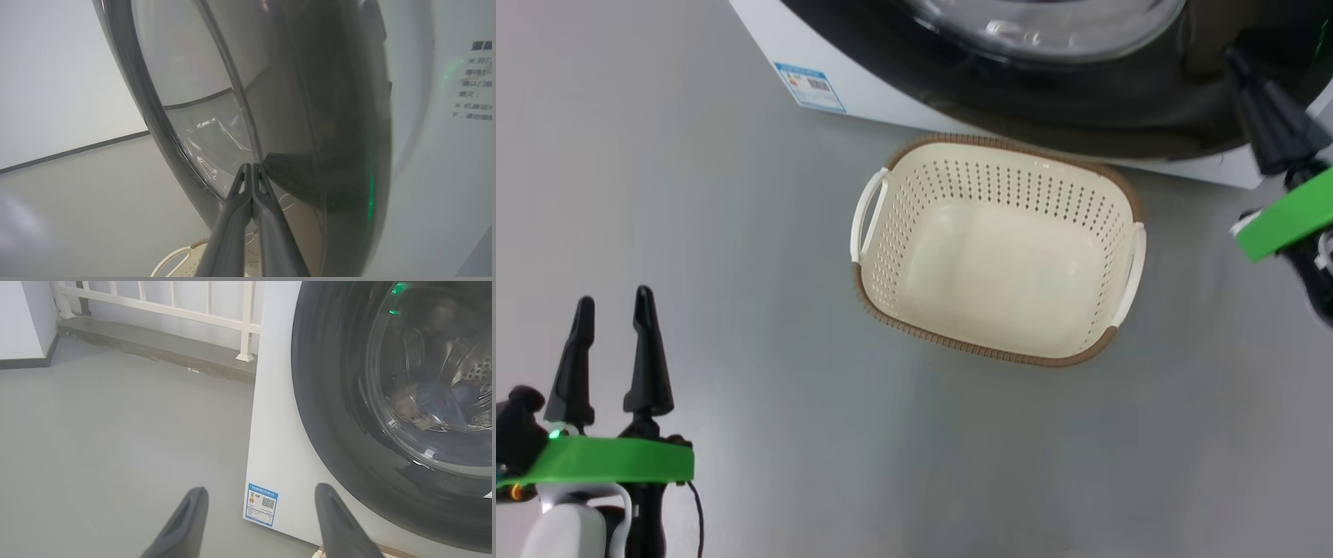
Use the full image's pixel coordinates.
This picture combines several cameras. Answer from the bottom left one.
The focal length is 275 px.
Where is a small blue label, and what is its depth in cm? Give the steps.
Pixel: (260, 504)
Endpoints: (246, 502), (275, 508)
Span in the image = √((275 − 246)² + (508 − 502)²) = 30 px
True span ≈ 6.6 cm
Distance = focal length × true span ÷ span in the image = 275 × 6.6 ÷ 30 = 60.5 cm
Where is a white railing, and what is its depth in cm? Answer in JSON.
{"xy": [172, 309], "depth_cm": 114.3}
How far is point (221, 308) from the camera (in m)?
1.115
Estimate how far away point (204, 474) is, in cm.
75.0
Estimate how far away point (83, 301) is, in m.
1.343
